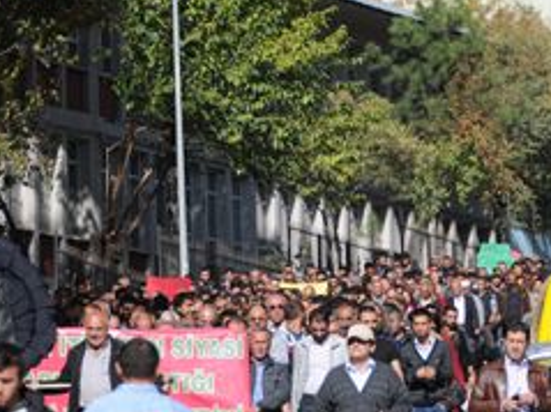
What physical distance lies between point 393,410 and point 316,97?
3925 cm

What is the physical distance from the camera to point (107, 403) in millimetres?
13311

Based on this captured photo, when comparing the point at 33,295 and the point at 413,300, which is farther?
the point at 413,300

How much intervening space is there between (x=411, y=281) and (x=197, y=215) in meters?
28.7

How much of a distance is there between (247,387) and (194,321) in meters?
2.81

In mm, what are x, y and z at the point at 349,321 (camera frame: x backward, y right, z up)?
(-28599, 668, -1044)

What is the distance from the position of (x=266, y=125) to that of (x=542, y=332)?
2488 cm

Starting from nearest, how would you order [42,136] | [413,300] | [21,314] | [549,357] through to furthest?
[21,314] → [549,357] → [413,300] → [42,136]

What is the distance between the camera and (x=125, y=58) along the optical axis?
61.8 metres

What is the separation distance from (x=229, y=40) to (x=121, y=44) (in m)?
6.69

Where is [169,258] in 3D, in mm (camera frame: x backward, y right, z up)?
(-70451, -2367, -1184)

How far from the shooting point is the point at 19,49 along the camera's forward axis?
1728 inches

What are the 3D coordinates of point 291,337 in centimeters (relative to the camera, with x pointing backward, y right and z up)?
(-2930, 15, -122)

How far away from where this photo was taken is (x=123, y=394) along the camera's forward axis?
13274mm

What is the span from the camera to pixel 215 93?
60277 mm

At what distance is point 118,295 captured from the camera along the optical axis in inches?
1365

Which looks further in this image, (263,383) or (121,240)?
(121,240)

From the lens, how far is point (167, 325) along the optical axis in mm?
28940

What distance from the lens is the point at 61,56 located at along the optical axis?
47304 millimetres

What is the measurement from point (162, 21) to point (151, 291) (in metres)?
19.1

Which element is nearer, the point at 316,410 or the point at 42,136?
the point at 316,410

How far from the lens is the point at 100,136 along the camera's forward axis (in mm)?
66695

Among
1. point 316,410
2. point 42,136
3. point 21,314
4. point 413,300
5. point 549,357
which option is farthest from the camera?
point 42,136
